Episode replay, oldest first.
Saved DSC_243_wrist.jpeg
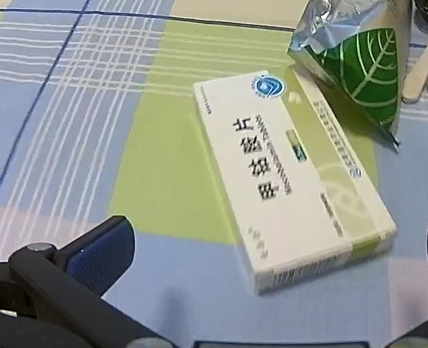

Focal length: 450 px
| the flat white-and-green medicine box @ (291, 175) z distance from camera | 21.8 centimeters |
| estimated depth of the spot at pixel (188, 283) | 21.6 centimeters |
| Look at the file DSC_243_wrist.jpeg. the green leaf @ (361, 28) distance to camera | 24.9 centimeters |
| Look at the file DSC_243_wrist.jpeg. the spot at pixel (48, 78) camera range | 29.3 centimeters |
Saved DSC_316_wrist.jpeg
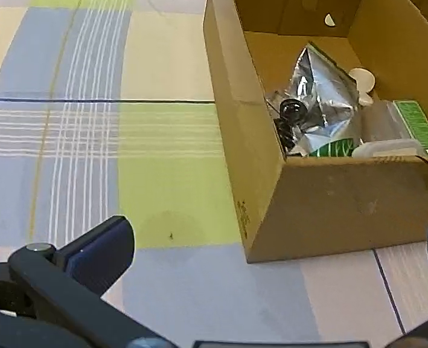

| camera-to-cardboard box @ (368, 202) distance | 31.6 centimeters |
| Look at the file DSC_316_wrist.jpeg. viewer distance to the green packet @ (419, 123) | 42.1 centimeters |
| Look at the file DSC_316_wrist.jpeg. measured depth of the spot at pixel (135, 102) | 46.6 centimeters |
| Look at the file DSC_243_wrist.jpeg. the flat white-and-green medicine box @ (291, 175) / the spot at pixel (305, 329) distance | 7.5 centimeters |
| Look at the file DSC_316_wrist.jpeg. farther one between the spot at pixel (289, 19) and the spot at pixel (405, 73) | The spot at pixel (289, 19) |
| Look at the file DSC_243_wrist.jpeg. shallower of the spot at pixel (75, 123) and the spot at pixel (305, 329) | The spot at pixel (305, 329) |
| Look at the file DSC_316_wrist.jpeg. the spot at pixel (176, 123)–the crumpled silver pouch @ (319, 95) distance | 14.8 centimeters |
